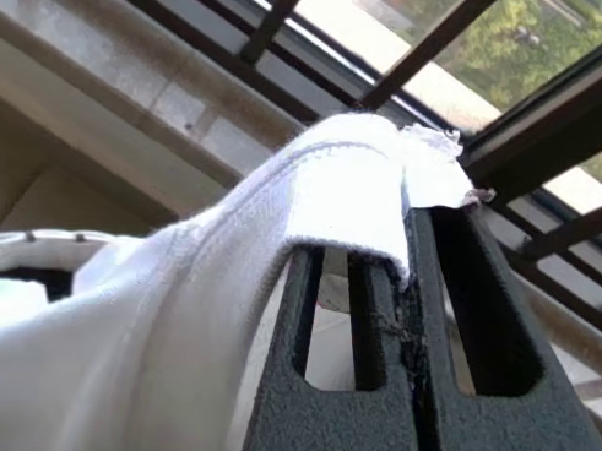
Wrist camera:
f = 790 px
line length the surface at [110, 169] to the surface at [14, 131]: 12 cm
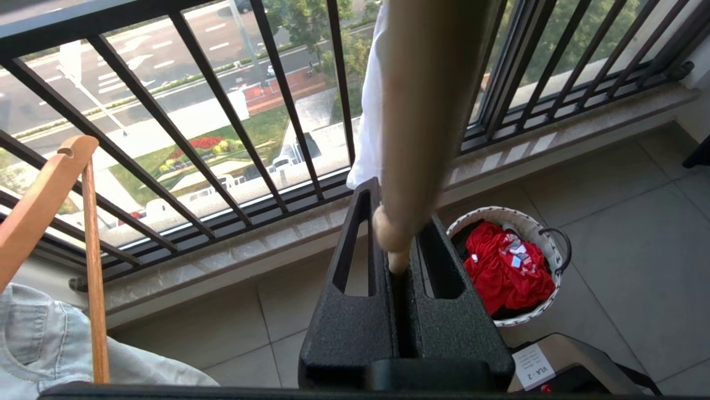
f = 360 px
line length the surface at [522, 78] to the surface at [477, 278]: 62 cm
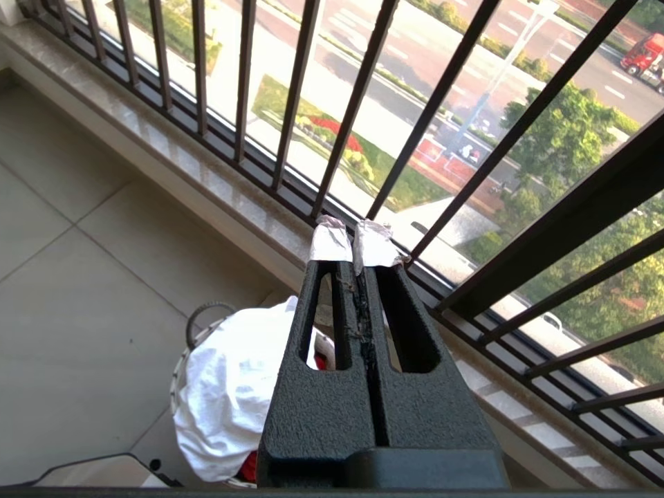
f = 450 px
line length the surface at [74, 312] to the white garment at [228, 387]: 56 cm
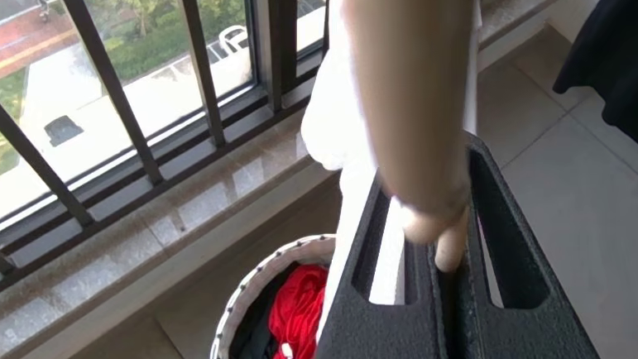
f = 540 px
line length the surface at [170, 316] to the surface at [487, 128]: 75 cm
